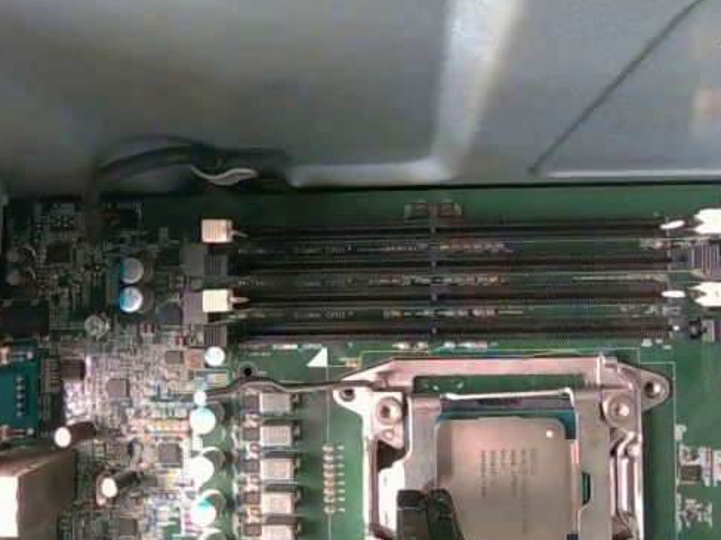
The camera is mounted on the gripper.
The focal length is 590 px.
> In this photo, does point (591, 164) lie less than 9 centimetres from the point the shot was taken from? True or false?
False
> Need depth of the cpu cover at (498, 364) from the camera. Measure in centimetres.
17.9 centimetres, roughly.
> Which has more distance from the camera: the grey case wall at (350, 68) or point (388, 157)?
It would be point (388, 157).
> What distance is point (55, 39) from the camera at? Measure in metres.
Looks like 0.088 metres.
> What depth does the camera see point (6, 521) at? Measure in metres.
The camera is 0.164 metres from point (6, 521).
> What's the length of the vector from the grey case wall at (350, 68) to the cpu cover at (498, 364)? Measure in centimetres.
11.0 centimetres
